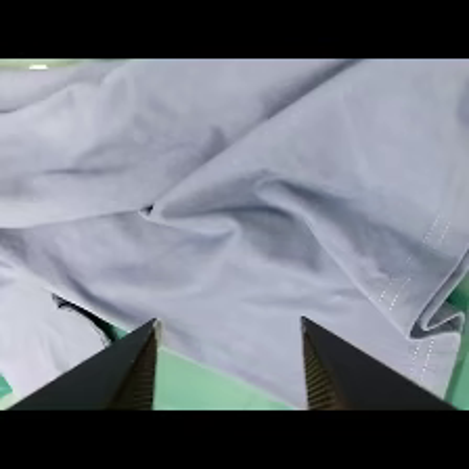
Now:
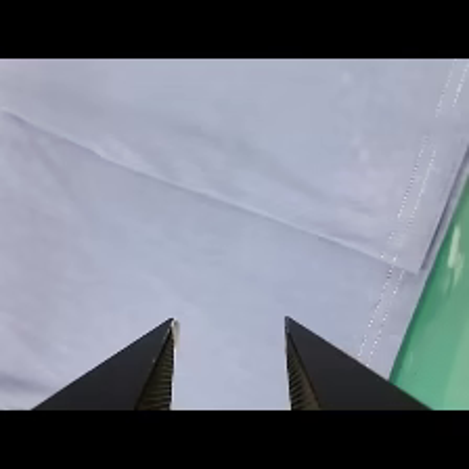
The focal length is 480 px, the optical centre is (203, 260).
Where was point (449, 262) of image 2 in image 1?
out of view
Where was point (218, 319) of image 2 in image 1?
hidden
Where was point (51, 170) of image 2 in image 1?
[139, 234]
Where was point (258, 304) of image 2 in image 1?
hidden
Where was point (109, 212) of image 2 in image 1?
[194, 274]
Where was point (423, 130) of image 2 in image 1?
out of view
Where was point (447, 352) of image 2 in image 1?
out of view
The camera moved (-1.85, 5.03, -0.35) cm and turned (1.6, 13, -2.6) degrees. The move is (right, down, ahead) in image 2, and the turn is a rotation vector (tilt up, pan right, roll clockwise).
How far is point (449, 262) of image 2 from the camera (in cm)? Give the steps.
In image 1: out of view, so can't triangulate
Depth by eye ≈ 28.3 cm
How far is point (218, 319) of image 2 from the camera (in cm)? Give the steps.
In image 1: hidden, so can't triangulate
Depth by eye ≈ 33.0 cm
